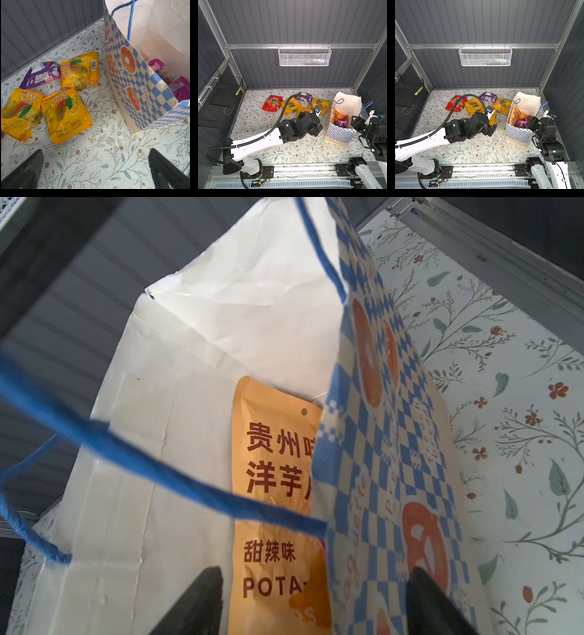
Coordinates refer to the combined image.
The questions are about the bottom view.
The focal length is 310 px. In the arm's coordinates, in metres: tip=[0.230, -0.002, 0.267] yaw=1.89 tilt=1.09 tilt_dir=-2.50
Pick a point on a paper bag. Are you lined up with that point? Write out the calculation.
Paper bag: at (199, 330)
Where the gripper would land if lowered straight down: (454, 595)
Error right in the picture ≈ -0.121 m
Error up in the picture ≈ 0.178 m
Picture right, in the arm's axes = (cos(yaw), sin(yaw)) = (cos(1.89), sin(1.89)) = (-0.314, 0.949)
Picture up, in the arm's axes = (-sin(yaw), cos(yaw)) = (-0.949, -0.314)
Move = error right * picture right + error up * picture up = -0.121 * (-0.314, 0.949) + 0.178 * (-0.949, -0.314) = (-0.131, -0.171) m
Target = tip + move = (0.230, -0.002) + (-0.131, -0.171) = (0.099, -0.173) m
Distance to move = sqrt((-0.131)^2 + (-0.171)^2) = 0.215 m
Lined up (within 0.02 m)? 0.215 >= 0.02, so no
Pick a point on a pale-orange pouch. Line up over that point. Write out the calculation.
Pale-orange pouch: at (270, 473)
Where the gripper would land if lowered straight down: (454, 595)
Error right in the picture ≈ -0.097 m
Error up in the picture ≈ 0.079 m
Picture right, in the arm's axes = (cos(yaw), sin(yaw)) = (cos(1.89), sin(1.89)) = (-0.314, 0.949)
Picture up, in the arm's axes = (-sin(yaw), cos(yaw)) = (-0.949, -0.314)
Move = error right * picture right + error up * picture up = -0.097 * (-0.314, 0.949) + 0.079 * (-0.949, -0.314) = (-0.045, -0.117) m
Target = tip + move = (0.230, -0.002) + (-0.045, -0.117) = (0.185, -0.119) m
Distance to move = sqrt((-0.045)^2 + (-0.117)^2) = 0.125 m
Lined up before the move (within 0.02 m)? 0.125 >= 0.02, so no
